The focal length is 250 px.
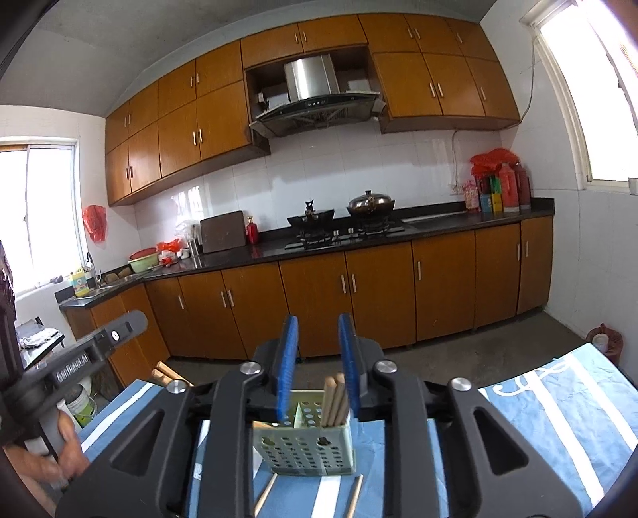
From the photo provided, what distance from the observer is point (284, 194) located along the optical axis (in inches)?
73.93

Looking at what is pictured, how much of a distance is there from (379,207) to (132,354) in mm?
1982

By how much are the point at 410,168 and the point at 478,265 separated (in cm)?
90.3

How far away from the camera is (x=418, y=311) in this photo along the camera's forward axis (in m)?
1.379

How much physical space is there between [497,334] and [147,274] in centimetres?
266.7

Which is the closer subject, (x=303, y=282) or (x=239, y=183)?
(x=303, y=282)

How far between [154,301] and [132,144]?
55.09 inches

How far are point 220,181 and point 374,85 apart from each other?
146.6 centimetres

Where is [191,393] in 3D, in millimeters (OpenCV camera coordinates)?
(-45, 48, 69)

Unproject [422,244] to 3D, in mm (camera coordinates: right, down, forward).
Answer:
(577, -80, 1289)

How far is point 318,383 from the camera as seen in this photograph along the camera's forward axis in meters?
1.326

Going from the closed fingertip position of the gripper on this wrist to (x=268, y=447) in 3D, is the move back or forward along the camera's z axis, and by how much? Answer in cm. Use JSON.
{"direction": "forward", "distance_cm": 11.7}

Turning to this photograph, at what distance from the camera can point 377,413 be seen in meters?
0.069

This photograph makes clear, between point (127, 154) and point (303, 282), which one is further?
point (127, 154)

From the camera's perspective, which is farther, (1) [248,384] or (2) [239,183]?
(2) [239,183]

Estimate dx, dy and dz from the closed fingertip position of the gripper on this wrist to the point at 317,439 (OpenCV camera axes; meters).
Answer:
(-0.003, 0.174, 0.102)

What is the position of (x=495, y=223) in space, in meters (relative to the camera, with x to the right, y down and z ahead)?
(1.067, -0.213, 1.204)

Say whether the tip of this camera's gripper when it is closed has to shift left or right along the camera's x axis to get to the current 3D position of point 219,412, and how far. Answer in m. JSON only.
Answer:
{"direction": "left", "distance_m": 0.031}

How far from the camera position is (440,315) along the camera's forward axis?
4.504 feet

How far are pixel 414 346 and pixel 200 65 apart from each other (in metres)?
2.644

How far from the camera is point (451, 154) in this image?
1.651m

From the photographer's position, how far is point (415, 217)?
179.3cm

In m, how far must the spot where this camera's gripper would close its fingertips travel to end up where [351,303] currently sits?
1.314

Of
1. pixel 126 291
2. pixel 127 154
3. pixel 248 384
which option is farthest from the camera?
pixel 127 154

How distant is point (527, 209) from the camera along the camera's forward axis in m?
1.278

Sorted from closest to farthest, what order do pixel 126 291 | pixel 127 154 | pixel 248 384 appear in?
pixel 248 384 → pixel 126 291 → pixel 127 154

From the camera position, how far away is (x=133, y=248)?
2.044 m
